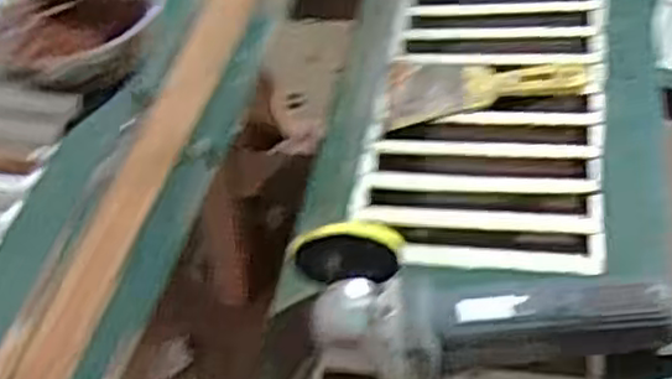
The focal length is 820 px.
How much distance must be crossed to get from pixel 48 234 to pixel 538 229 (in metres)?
0.426

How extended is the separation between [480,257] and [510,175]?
110 millimetres

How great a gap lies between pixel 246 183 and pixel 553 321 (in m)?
1.144

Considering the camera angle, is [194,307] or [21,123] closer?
[21,123]

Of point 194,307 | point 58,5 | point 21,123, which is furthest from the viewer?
point 194,307

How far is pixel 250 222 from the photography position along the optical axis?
169.9 centimetres

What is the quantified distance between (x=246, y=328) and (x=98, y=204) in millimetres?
872

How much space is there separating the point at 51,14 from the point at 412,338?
56.3 centimetres

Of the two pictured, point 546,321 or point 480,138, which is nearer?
point 546,321

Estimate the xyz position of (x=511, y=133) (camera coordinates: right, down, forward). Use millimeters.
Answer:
(173, -55, 803)

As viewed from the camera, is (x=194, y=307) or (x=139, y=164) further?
(x=194, y=307)

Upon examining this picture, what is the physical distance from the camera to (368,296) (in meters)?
0.618

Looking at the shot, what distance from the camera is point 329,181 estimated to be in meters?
0.799

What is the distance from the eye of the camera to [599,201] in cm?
71.6

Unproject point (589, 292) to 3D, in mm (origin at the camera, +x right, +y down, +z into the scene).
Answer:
(186, 76, 597)

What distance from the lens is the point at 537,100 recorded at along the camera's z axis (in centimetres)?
80.9

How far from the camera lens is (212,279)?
5.317 feet

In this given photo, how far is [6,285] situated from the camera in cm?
69.7

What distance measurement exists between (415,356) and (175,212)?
1.237 ft

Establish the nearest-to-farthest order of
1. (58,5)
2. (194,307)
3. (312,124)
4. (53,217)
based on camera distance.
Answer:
(53,217) < (58,5) < (194,307) < (312,124)

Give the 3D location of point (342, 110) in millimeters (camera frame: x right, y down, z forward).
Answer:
(6, -80, 841)

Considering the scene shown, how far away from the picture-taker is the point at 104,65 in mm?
782

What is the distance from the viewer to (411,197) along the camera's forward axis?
0.773 m
